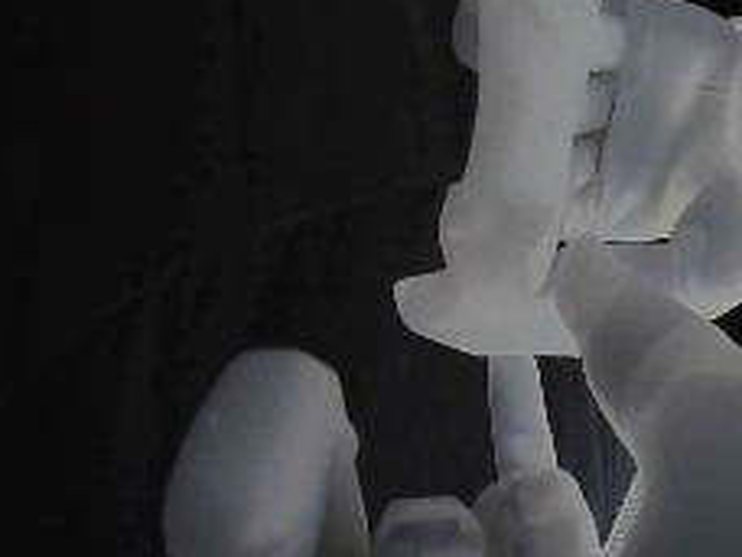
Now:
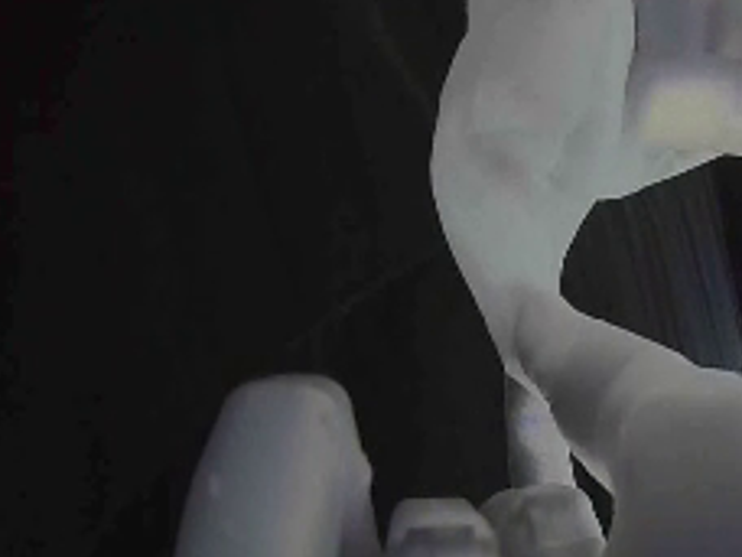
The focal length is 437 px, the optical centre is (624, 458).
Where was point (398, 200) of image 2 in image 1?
[371, 130]
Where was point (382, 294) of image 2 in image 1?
[334, 220]
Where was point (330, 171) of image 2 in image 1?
[311, 78]
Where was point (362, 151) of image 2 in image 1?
[348, 68]
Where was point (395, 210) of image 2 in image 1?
[366, 138]
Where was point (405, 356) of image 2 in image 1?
[343, 289]
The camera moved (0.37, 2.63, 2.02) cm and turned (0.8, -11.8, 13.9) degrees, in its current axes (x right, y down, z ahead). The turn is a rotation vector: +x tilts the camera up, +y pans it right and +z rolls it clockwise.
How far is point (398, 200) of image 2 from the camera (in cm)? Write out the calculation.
Same point in image 1: (371, 130)
Lens distortion: too large to triangulate
Depth by eye ≈ 61.9 cm
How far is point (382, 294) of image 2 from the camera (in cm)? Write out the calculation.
Same point in image 1: (334, 220)
Lens distortion: too large to triangulate
Depth by eye ≈ 60.2 cm
